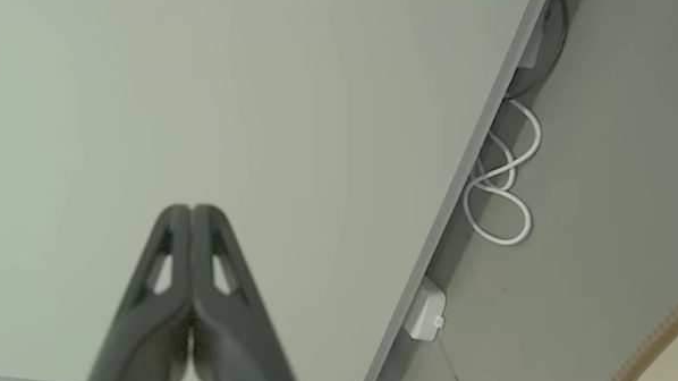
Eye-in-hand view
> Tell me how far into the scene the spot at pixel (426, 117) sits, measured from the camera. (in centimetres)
79.7 centimetres.
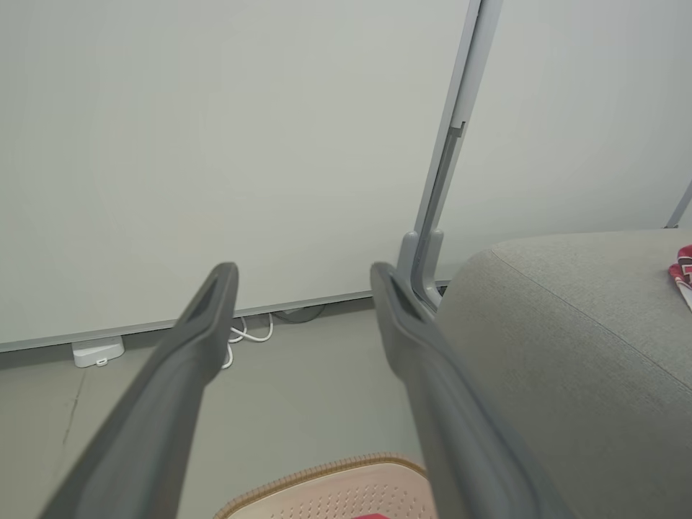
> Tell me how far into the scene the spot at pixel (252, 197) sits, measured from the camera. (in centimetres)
65.6 centimetres.
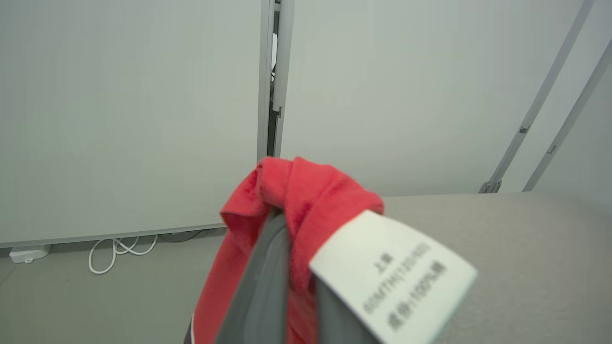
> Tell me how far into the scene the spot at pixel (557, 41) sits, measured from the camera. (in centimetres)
76.6 centimetres.
